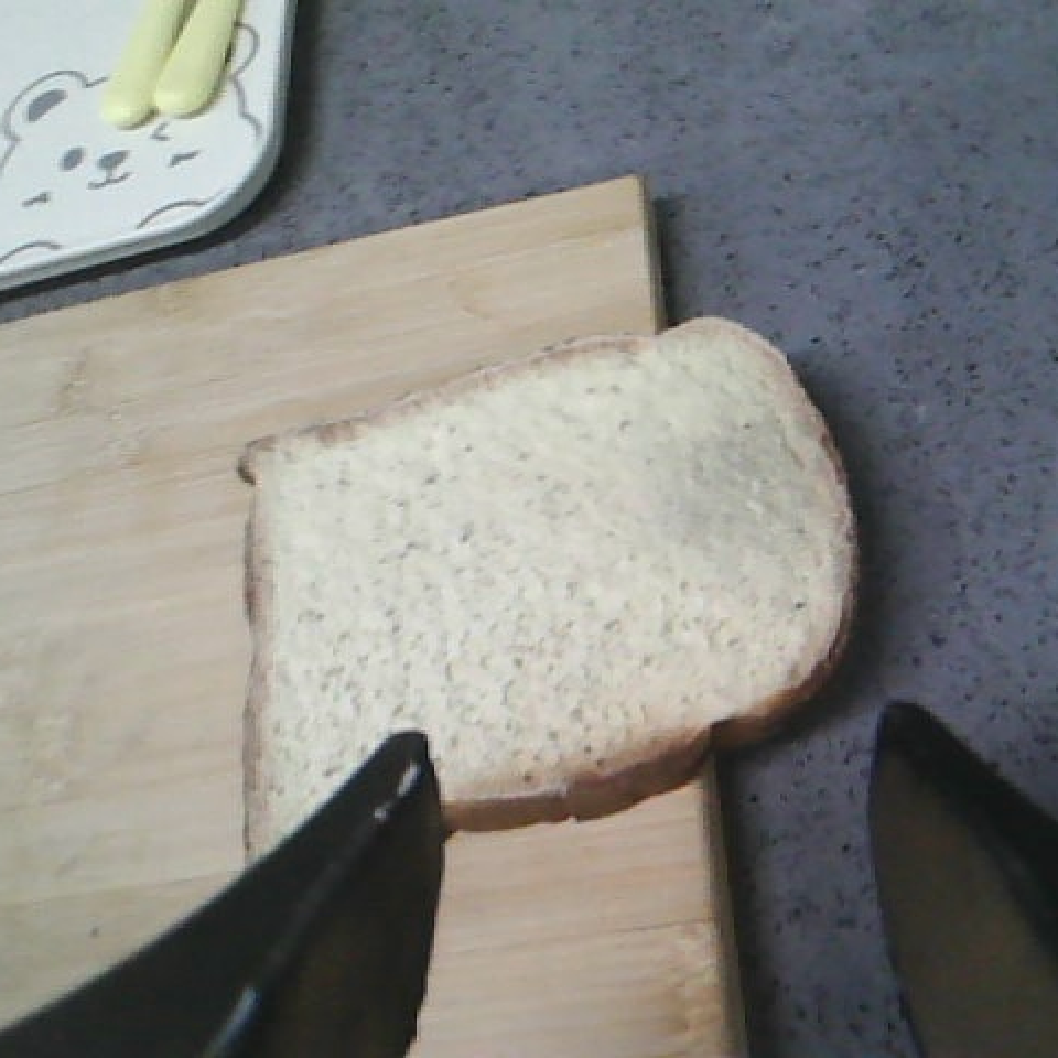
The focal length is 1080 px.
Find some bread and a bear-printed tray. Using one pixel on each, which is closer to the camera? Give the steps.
Bread: pixel (569, 563), depth ≈ 23.6 cm
Bear-printed tray: pixel (56, 192), depth ≈ 38.6 cm
Comparison: 23.6 < 38.6
Answer: bread
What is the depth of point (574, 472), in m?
0.246
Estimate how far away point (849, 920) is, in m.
0.220
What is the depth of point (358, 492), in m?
0.257
